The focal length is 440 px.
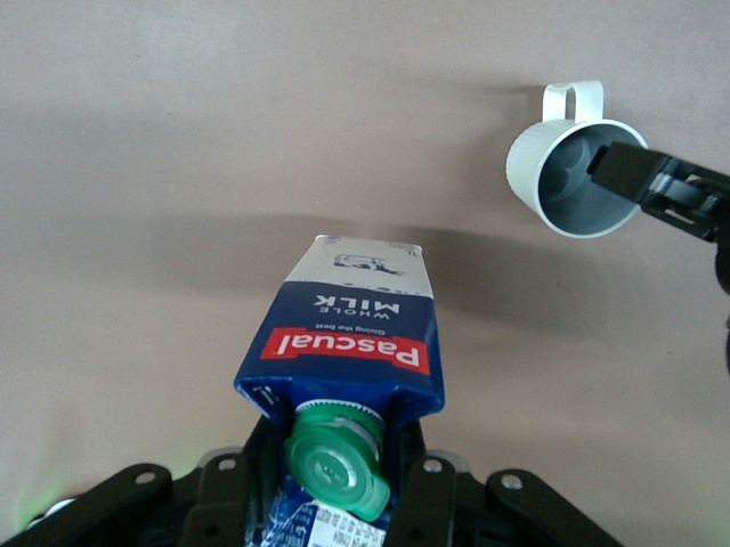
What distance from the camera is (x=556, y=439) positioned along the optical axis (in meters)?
0.512

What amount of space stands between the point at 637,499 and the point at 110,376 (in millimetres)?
654

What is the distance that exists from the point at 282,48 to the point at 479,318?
315 mm

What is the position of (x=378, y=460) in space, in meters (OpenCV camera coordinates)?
(0.003, 0.054, 0.130)

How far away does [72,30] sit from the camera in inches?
14.87

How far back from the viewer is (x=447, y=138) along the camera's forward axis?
39.4cm

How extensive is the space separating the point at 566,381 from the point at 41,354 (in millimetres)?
596

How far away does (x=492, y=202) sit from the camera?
1.354ft

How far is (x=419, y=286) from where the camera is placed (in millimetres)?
193

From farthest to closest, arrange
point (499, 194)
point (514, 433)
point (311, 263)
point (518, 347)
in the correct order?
point (514, 433), point (518, 347), point (499, 194), point (311, 263)

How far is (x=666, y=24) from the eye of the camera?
1.155ft

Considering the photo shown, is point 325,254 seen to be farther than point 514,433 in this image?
No

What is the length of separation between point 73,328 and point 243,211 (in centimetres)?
25.0

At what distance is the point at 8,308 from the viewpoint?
1.595 feet

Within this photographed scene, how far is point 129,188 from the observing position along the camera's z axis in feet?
1.402

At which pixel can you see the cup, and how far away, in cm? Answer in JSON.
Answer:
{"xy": [570, 177], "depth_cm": 39.9}

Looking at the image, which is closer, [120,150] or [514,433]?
[120,150]

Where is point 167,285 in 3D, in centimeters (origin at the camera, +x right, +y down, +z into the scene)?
(-21.3, 0.8, 46.5)

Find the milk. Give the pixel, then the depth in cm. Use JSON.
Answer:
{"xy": [342, 376], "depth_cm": 13.0}
